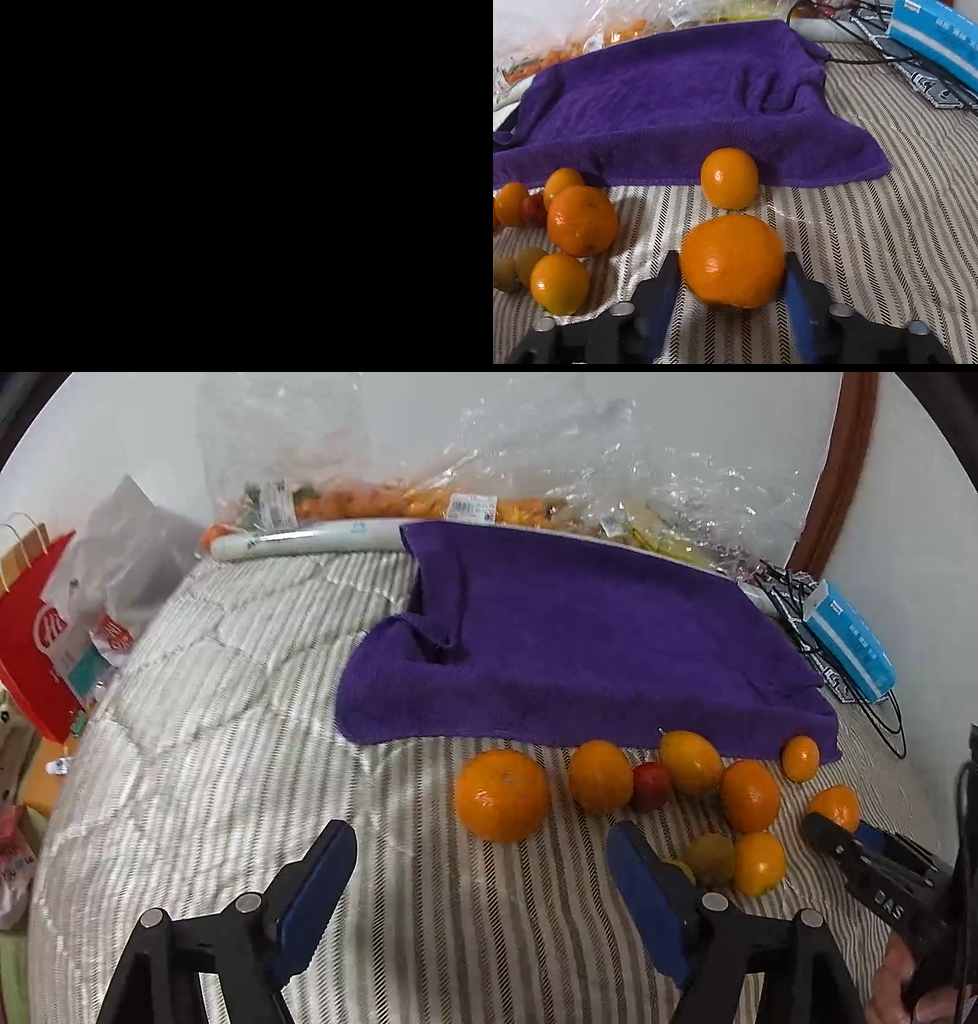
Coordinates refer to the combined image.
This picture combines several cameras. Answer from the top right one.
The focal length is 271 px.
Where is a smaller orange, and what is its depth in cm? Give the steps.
Position in the image: (730, 178)
Edges: (700, 179), (759, 179)
Size in pixels = 759 - 700 = 59 px
Real size ≈ 3.1 cm
Distance from the camera = focal length * real size / size in pixels = 271 * 3.1 / 59 = 14.2 cm
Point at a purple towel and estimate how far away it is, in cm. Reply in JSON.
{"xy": [674, 110], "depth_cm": 21.9}
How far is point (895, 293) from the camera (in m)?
0.107
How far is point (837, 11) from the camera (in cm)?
27.2
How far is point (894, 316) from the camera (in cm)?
9.9
